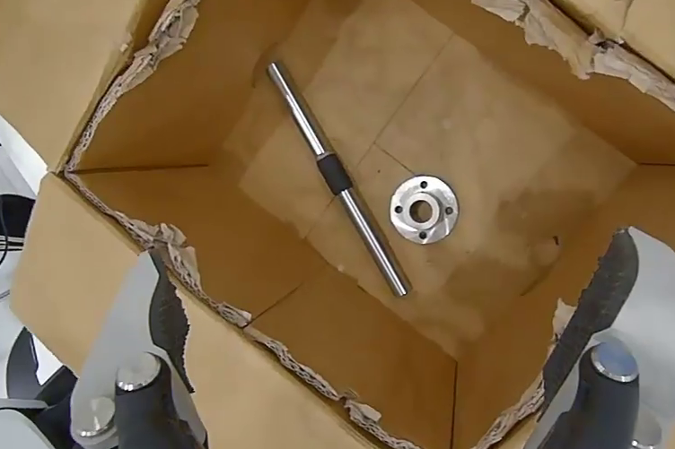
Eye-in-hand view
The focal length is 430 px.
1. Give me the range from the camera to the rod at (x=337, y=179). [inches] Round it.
It's roughly 14 in from the lens.
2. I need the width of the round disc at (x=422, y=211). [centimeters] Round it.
Roughly 6 cm.
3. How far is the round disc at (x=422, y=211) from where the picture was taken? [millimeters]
I'd say 367 mm.
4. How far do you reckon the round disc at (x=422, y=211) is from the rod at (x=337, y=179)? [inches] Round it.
Roughly 3 in in a straight line.
